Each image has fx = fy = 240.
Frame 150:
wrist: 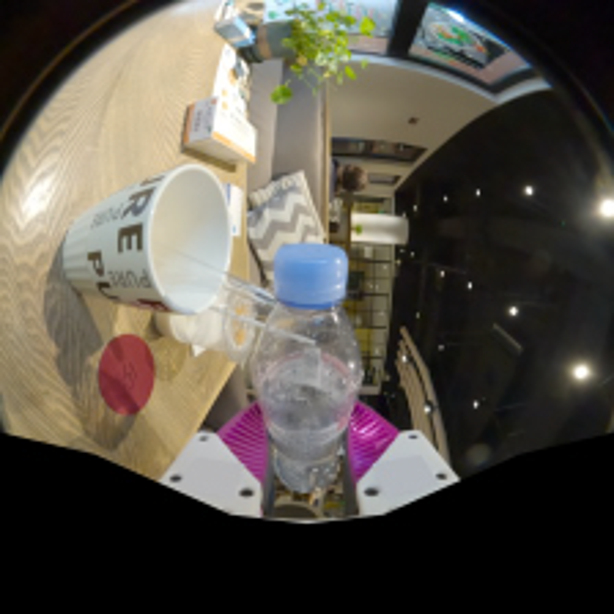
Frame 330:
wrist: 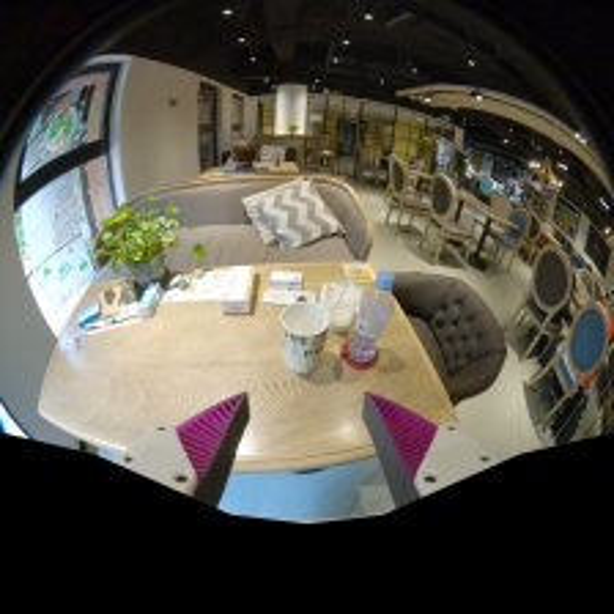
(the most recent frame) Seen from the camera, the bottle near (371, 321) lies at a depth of 42.5 cm.
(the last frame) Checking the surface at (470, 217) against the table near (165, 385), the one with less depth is the table near (165, 385).
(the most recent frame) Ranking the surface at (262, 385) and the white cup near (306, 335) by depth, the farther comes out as the surface at (262, 385).
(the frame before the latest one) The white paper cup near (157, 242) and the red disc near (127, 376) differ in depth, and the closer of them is the white paper cup.
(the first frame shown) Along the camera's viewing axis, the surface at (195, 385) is 33.8 cm out.
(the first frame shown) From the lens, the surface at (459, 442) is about 258.7 cm away.
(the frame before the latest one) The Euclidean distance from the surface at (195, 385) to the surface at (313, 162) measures 131.2 cm.
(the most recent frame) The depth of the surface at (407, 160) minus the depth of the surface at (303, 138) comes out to 140.1 cm.
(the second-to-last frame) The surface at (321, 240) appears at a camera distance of 132.8 cm.
